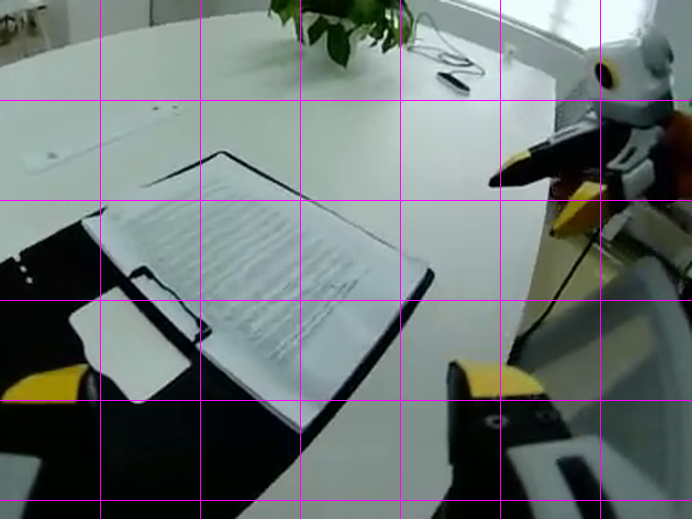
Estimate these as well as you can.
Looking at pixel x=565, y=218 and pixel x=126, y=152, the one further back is pixel x=126, y=152.
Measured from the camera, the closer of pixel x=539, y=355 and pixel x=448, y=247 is pixel x=539, y=355.
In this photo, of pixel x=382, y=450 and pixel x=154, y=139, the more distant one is pixel x=154, y=139.
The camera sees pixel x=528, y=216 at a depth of 54cm.
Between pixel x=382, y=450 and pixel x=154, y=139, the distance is 49cm.
